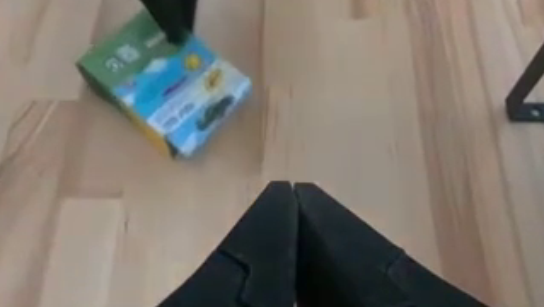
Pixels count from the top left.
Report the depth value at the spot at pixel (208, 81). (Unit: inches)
Roughly 15.1 inches.
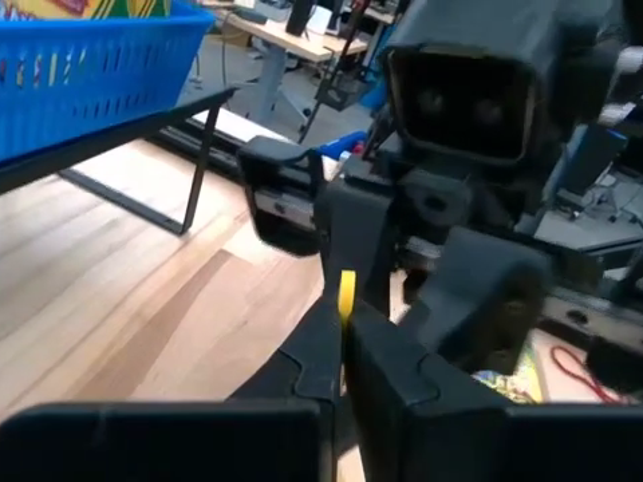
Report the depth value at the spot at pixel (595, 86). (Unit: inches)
Roughly 5.3 inches.
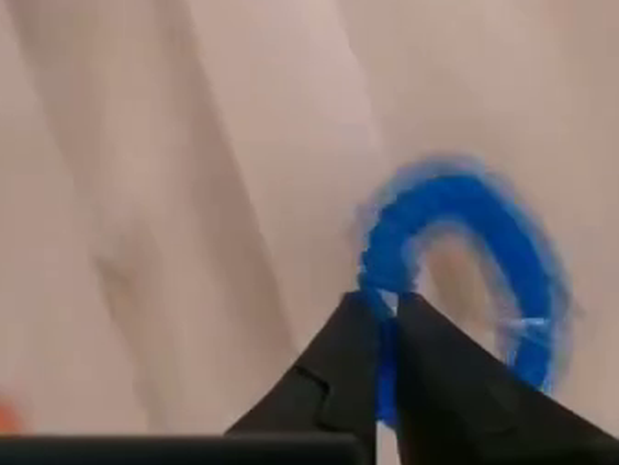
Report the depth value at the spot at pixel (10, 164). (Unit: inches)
Roughly 7.1 inches.
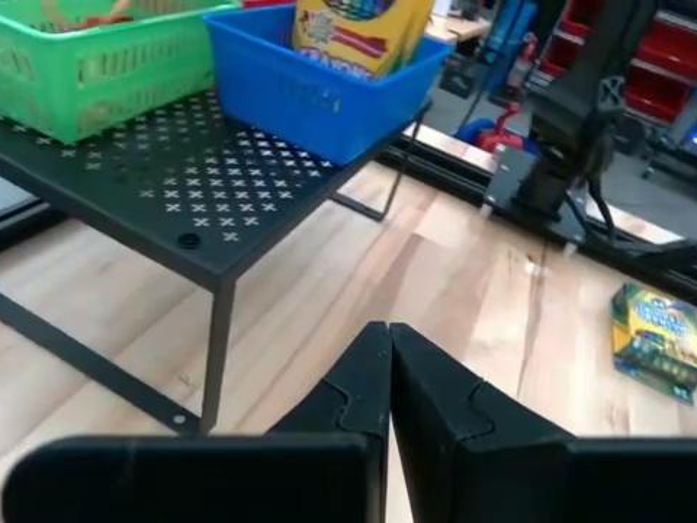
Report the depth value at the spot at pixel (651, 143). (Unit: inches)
Roughly 132.5 inches.
